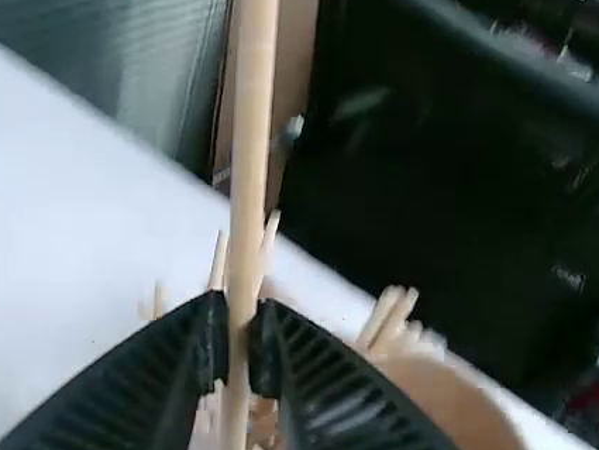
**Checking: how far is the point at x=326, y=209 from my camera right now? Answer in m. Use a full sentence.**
The camera depth at the point at x=326, y=209 is 0.809 m.

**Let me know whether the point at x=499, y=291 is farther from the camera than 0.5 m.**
yes

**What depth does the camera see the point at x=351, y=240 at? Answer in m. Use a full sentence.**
Measured from the camera, the point at x=351, y=240 is 0.801 m away.

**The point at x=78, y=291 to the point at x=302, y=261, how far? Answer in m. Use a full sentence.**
The actual distance between the point at x=78, y=291 and the point at x=302, y=261 is close to 0.177 m.

